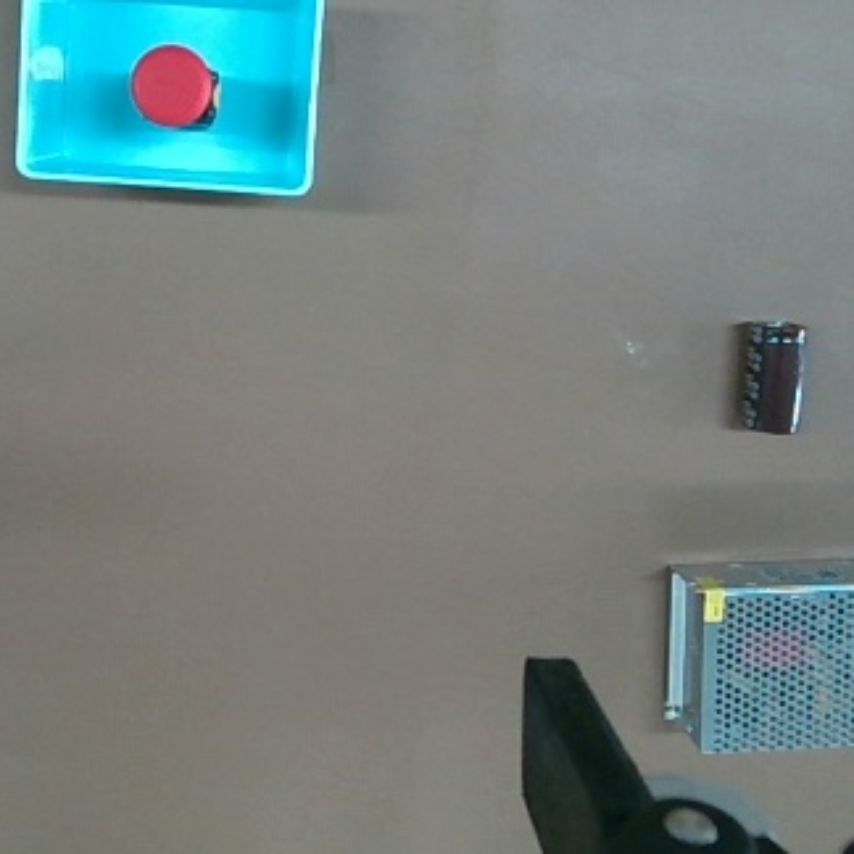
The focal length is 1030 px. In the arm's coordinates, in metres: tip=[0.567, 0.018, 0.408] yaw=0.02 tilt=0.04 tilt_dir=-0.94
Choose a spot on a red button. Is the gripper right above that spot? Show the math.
Red button: pixel (170, 77)
Where the gripper would land: (257, 322)
Gap right in the image ≈ -0.037 m
Gap up in the image ≈ 0.129 m
Image right, in the arm's axes = (cos(yaw), sin(yaw)) = (cos(0.02), sin(0.02)) = (1.000, 0.020)
Image up, in the arm's axes = (-sin(yaw), cos(yaw)) = (-0.020, 1.000)
Move = gap right · image right + gap up · image up = -0.037 · (1.000, 0.020) + 0.129 · (-0.020, 1.000) = (-0.040, 0.128) m
Target = tip + move = (0.567, 0.018) + (-0.040, 0.128) = (0.527, 0.146) m
Distance to move = √((-0.040)² + 0.128²) = 0.134 m
Lined up (within 0.02 m)? 0.134 ≥ 0.02, so no
